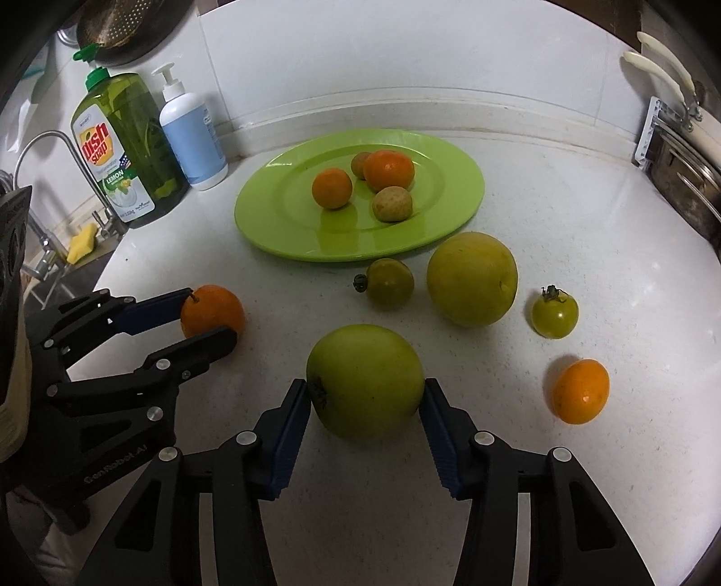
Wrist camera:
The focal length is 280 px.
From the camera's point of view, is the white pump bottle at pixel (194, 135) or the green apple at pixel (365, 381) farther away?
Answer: the white pump bottle
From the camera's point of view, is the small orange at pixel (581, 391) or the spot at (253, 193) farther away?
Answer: the spot at (253, 193)
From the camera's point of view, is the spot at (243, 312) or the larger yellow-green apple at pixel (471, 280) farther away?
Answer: the spot at (243, 312)
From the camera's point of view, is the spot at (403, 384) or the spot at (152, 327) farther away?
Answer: the spot at (152, 327)
